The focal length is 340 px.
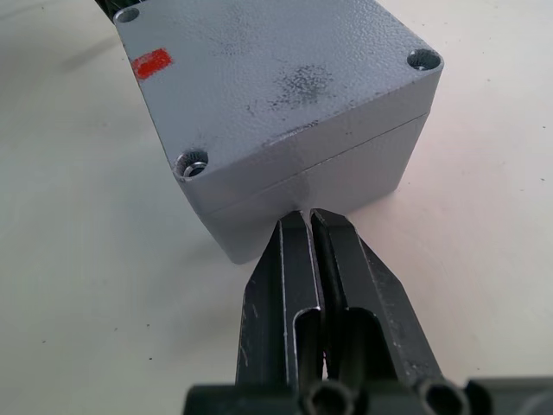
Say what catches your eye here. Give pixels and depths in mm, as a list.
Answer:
- wall (346,185): 99 mm

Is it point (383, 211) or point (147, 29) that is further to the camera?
point (383, 211)

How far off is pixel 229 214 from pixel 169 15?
0.065 meters

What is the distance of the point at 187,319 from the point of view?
0.110 m

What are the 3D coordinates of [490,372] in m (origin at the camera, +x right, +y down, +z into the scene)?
(0.060, 0.046, 0.093)

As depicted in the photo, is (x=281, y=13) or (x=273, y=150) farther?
(x=281, y=13)

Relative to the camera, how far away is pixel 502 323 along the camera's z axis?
9.8cm

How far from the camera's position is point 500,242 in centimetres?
10.9

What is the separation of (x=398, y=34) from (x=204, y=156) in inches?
2.26

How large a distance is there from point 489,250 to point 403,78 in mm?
68

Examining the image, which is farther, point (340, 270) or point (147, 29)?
point (147, 29)

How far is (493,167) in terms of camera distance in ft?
0.402

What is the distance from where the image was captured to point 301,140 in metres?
0.075

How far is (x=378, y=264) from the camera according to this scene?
0.075 m

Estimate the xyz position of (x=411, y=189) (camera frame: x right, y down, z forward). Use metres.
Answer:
(0.049, -0.006, 0.122)

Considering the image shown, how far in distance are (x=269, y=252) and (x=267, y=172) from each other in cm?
1.9

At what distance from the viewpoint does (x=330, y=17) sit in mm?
91

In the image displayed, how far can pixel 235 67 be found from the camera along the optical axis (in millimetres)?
85
